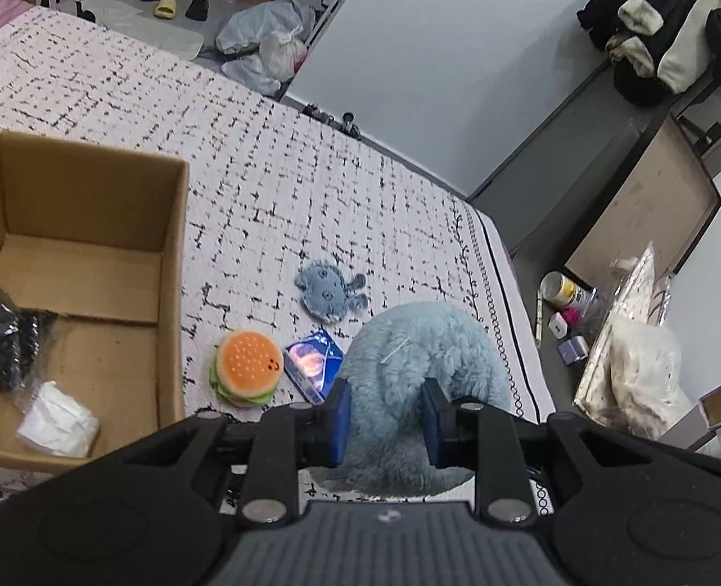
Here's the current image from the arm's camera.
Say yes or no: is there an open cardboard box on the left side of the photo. Yes, there is an open cardboard box on the left.
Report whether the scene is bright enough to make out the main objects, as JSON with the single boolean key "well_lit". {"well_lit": true}
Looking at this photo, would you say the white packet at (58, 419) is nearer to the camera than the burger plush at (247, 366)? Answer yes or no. Yes.
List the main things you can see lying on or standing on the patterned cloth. There is a cardboard box, a burger plush, a small blue plush, a small blue and purple packet, and a large fluffy light blue item.
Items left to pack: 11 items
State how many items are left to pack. There are 11 items left to pack.
